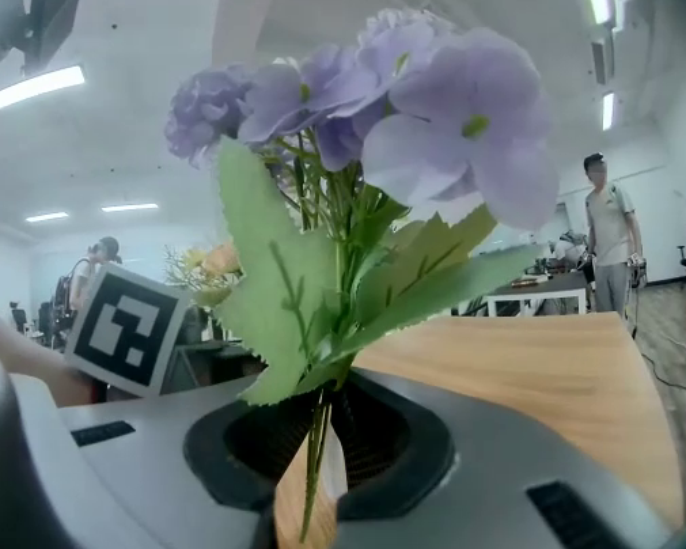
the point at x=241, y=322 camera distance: 2.4 in
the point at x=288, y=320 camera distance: 2.9 in
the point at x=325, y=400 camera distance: 3.8 in
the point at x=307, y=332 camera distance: 3.2 in
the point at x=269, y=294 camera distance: 2.6 in
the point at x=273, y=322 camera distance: 2.7 in
